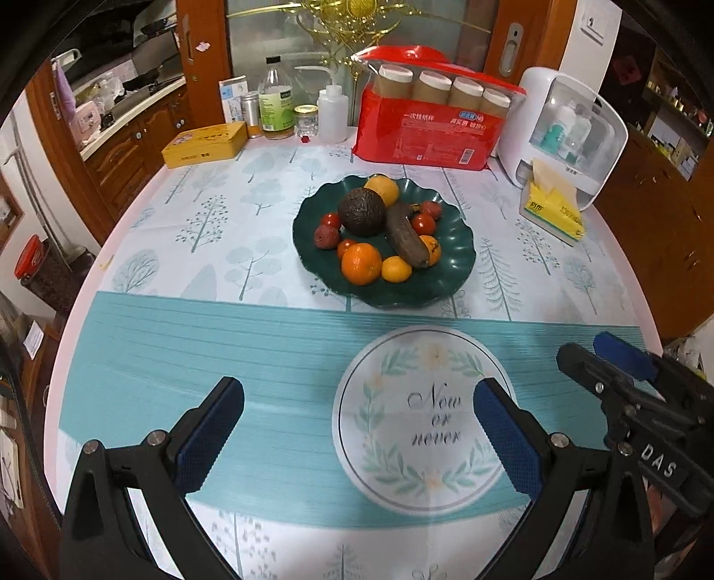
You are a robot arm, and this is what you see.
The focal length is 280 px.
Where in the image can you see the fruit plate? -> (450, 254)
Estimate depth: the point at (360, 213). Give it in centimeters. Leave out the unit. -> 31.5
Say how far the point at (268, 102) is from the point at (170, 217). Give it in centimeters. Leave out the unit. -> 30.2
